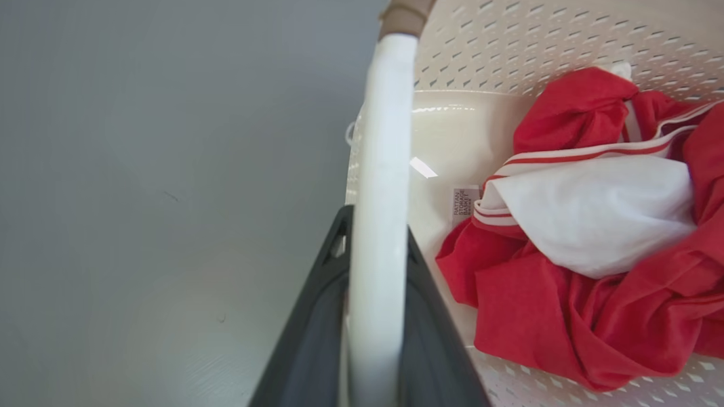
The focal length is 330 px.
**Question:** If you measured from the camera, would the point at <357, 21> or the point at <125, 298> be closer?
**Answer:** the point at <125, 298>

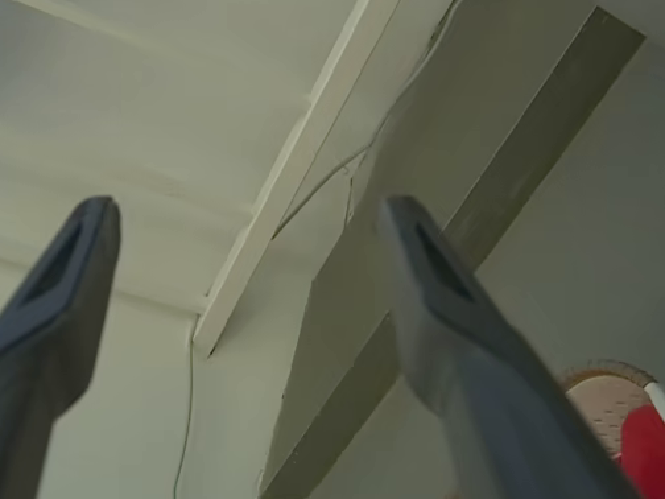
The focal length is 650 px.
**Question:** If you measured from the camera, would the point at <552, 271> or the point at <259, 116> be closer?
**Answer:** the point at <552, 271>

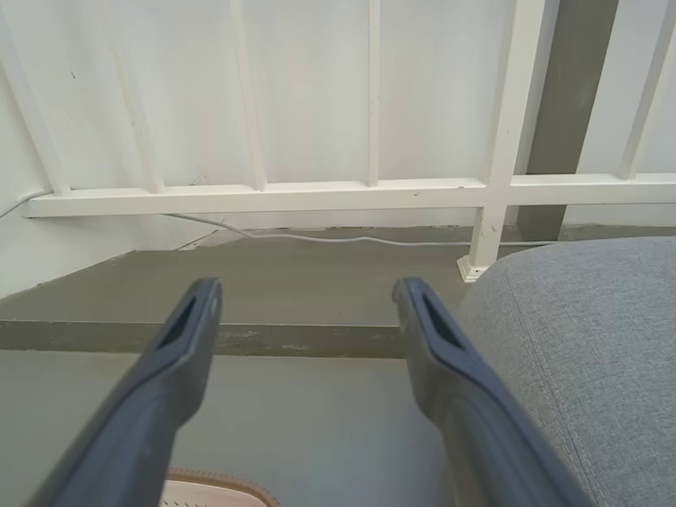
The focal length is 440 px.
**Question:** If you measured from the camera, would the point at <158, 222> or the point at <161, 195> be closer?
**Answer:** the point at <161, 195>

